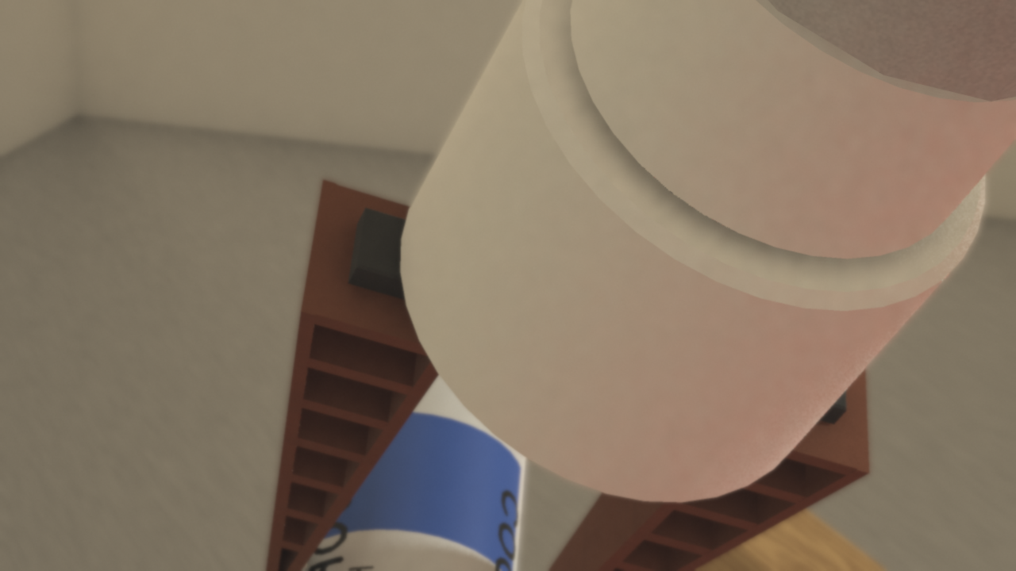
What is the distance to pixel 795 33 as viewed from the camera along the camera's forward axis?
29.5 centimetres

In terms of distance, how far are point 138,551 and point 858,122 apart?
2418mm

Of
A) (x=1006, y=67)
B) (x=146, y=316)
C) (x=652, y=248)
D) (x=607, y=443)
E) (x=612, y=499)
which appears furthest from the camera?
(x=146, y=316)

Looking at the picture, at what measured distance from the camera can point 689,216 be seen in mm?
326

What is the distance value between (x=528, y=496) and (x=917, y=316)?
3.082 feet

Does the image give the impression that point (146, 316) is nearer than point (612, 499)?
No

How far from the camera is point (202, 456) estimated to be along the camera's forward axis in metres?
2.903

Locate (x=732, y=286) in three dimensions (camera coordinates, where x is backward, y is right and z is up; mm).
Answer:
(-324, 34, 0)

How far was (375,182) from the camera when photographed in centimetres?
405.6

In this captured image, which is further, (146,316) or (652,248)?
(146,316)

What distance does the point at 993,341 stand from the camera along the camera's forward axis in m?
3.377

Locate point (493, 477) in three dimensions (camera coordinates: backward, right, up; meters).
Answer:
(-0.491, -0.003, -0.044)

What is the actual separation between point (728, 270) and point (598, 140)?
0.028m

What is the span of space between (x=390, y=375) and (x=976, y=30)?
14.7 centimetres

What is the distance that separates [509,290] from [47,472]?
8.467ft

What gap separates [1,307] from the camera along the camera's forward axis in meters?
3.401

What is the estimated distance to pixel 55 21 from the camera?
4.294 m

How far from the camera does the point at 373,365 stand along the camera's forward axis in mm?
396

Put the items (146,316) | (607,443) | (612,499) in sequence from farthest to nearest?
(146,316)
(612,499)
(607,443)

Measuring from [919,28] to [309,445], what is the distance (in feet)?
0.575

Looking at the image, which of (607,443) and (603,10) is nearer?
(603,10)

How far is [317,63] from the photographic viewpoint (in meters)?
4.247

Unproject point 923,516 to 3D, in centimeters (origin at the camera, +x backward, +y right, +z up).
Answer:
(-279.0, 53.7, -29.9)
